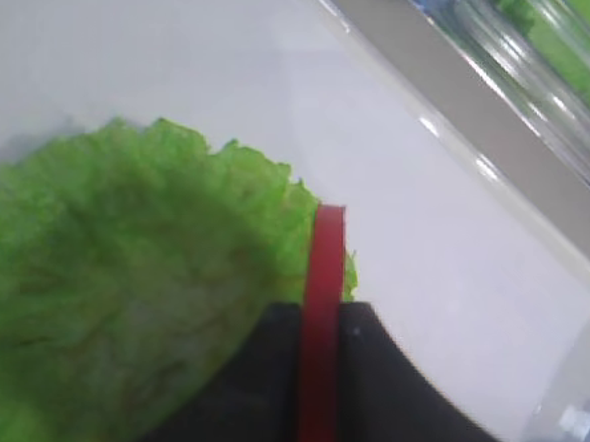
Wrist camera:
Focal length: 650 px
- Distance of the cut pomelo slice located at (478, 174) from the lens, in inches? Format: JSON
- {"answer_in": null}
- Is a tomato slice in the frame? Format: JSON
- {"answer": false}
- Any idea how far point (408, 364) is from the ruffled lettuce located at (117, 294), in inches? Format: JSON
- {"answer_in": 4.5}
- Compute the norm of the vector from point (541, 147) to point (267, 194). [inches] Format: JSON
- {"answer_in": 4.3}
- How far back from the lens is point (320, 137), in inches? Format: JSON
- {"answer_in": 9.0}
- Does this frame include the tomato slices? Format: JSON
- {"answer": false}
